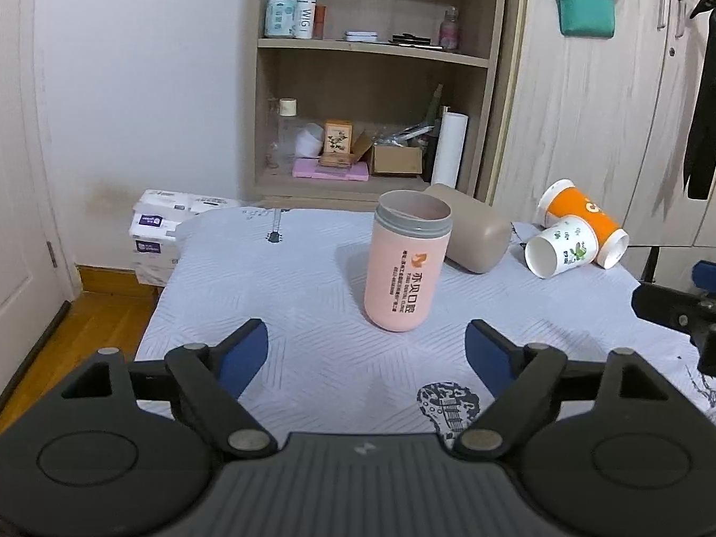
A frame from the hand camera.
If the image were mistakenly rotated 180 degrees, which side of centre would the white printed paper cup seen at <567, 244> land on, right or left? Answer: left
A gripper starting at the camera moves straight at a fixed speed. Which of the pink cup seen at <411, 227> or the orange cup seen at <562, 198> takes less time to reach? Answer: the pink cup
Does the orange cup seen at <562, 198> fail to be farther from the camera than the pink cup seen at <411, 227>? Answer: no
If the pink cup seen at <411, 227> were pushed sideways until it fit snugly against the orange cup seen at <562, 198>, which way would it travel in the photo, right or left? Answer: right
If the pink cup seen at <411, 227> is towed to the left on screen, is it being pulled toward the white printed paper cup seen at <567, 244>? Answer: no
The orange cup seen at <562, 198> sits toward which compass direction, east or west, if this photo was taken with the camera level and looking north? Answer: east
